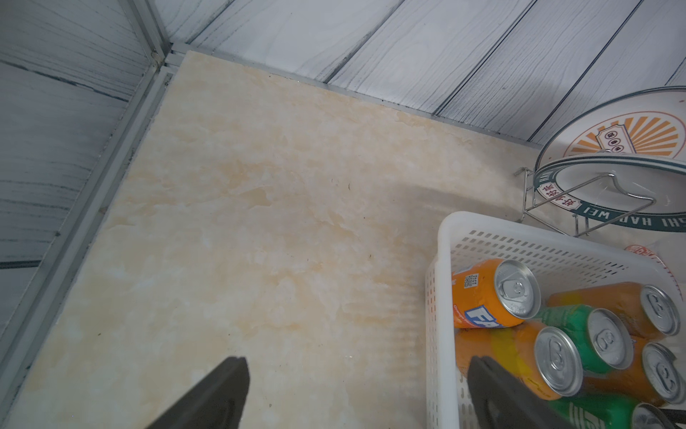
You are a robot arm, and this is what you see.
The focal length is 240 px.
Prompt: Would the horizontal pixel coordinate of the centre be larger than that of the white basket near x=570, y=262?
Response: no

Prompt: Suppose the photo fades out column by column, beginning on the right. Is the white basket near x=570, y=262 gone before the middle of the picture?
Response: yes

